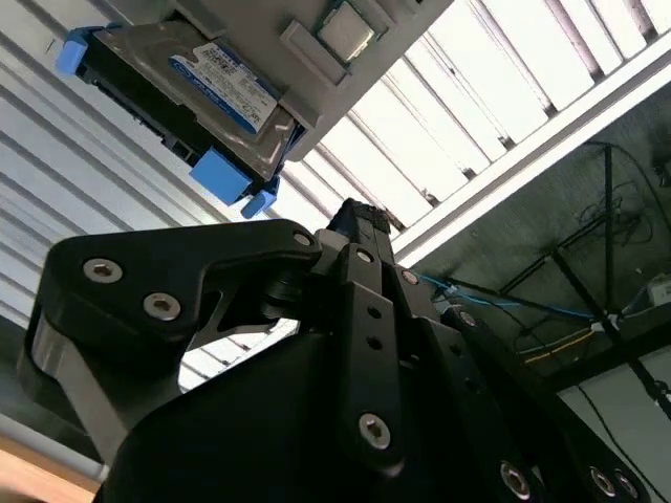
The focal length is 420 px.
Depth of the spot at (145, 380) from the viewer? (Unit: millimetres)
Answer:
70 mm
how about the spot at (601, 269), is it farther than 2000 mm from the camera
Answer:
nope
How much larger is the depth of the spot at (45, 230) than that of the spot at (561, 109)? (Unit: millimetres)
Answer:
86 mm
